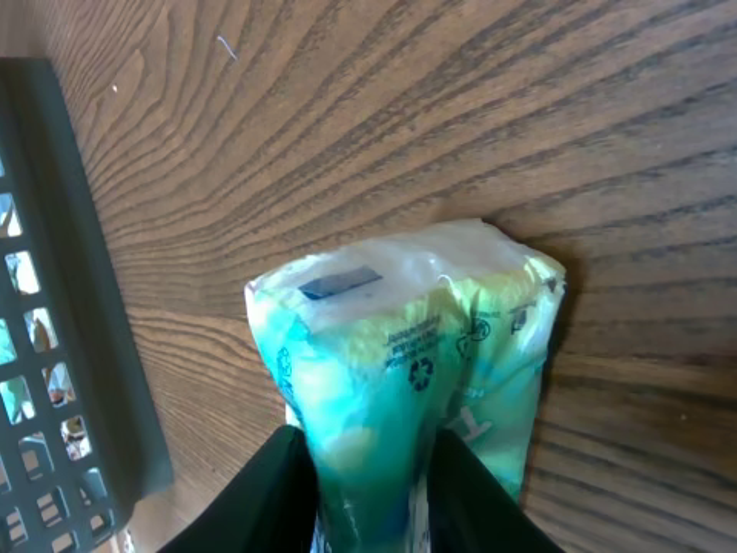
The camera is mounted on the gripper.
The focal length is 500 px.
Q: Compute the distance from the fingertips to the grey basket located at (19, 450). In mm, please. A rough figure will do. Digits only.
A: 295
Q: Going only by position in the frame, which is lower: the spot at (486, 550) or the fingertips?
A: the spot at (486, 550)
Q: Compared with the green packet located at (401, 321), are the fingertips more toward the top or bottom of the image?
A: bottom
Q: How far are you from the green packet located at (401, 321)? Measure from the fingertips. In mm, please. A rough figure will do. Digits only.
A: 34
